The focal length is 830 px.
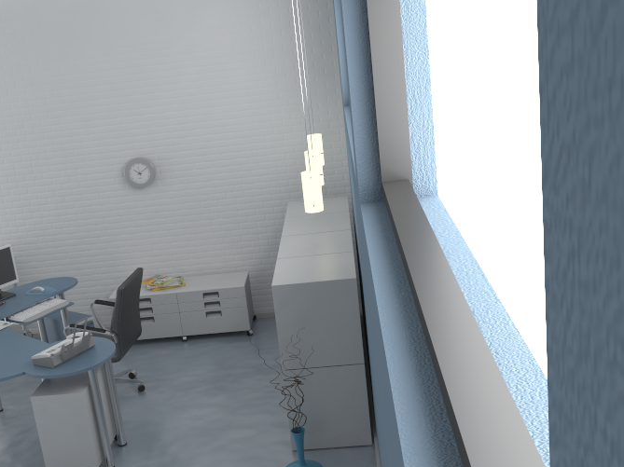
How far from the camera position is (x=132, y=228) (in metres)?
7.64

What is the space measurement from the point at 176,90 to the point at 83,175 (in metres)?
1.18

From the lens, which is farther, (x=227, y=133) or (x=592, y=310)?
(x=227, y=133)

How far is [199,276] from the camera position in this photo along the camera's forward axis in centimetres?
768

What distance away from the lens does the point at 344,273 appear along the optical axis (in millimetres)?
5150

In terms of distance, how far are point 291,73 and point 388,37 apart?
14.3 feet

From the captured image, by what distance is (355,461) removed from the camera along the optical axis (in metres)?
5.17

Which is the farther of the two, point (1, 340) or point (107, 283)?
point (107, 283)

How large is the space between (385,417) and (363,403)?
2.97m

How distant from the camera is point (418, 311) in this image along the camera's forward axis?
1.90 meters

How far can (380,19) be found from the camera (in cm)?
295

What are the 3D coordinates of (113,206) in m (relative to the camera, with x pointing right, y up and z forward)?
(-1.84, 0.25, 7.59)

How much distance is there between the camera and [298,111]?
733cm

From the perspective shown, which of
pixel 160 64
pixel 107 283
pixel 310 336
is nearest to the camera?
pixel 310 336

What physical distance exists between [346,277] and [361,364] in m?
0.58

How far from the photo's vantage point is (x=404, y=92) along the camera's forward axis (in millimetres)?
3081

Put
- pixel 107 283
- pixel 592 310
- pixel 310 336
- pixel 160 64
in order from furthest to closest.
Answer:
pixel 107 283 → pixel 160 64 → pixel 310 336 → pixel 592 310

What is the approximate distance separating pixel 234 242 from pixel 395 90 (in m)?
4.79

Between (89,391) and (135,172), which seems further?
(135,172)

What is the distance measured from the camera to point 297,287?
5.07 m

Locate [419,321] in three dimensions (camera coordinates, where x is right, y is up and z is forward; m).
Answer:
(0.25, -0.21, 1.97)

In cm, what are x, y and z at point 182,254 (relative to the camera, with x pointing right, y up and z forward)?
(-121, -19, 770)

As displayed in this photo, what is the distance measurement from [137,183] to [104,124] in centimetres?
60
